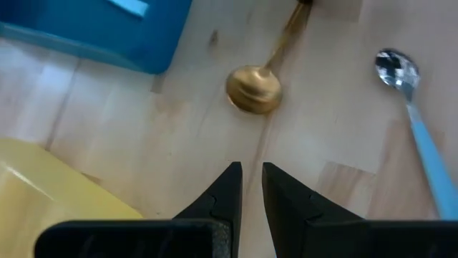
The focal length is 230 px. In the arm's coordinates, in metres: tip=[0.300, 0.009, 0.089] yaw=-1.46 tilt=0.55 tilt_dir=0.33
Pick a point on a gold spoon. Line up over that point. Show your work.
Gold spoon: pixel (253, 86)
Going straight down, the gripper lands at: (258, 173)
Offset right in the picture ≈ -0.001 m
Offset up in the picture ≈ 0.079 m
Picture right, in the arm's axes = (cos(yaw), sin(yaw)) = (cos(-1.46), sin(-1.46)) = (0.111, -0.994)
Picture up, in the arm's axes = (-sin(yaw), cos(yaw)) = (0.994, 0.111)
Move = offset right × picture right + offset up × picture up = -0.001 × (0.111, -0.994) + 0.079 × (0.994, 0.111) = (0.078, 0.010) m
Target = tip + move = (0.300, 0.009) + (0.078, 0.010) = (0.378, 0.019) m
Distance to move = √(0.078² + 0.010²) = 0.079 m
Already lined up (within 0.02 m)? 0.079 ≥ 0.02, so no
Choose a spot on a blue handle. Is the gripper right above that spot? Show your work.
Blue handle: pixel (444, 192)
Going straight down, the gripper lands at: (258, 173)
Offset right in the picture ≈ 0.141 m
Offset up in the picture ≈ -0.016 m
Picture right, in the arm's axes = (cos(yaw), sin(yaw)) = (cos(-1.46), sin(-1.46)) = (0.111, -0.994)
Picture up, in the arm's axes = (-sin(yaw), cos(yaw)) = (0.994, 0.111)
Move = offset right × picture right + offset up × picture up = 0.141 × (0.111, -0.994) + (-0.016) × (0.994, 0.111) = (0.000, -0.142) m
Target = tip + move = (0.300, 0.009) + (0.000, -0.142) = (0.300, -0.133) m
Distance to move = √(0.000² + (-0.142)²) = 0.142 m
Lined up (within 0.02 m)? 0.142 ≥ 0.02, so no
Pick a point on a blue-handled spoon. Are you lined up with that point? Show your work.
Blue-handled spoon: pixel (396, 67)
Going straight down, the gripper lands at: (258, 173)
Offset right in the picture ≈ 0.120 m
Offset up in the picture ≈ 0.087 m
Picture right, in the arm's axes = (cos(yaw), sin(yaw)) = (cos(-1.46), sin(-1.46)) = (0.111, -0.994)
Picture up, in the arm's axes = (-sin(yaw), cos(yaw)) = (0.994, 0.111)
Move = offset right × picture right + offset up × picture up = 0.120 × (0.111, -0.994) + 0.087 × (0.994, 0.111) = (0.100, -0.110) m
Target = tip + move = (0.300, 0.009) + (0.100, -0.110) = (0.400, -0.101) m
Distance to move = √(0.100² + (-0.110)²) = 0.149 m
Lined up (within 0.02 m)? 0.149 ≥ 0.02, so no
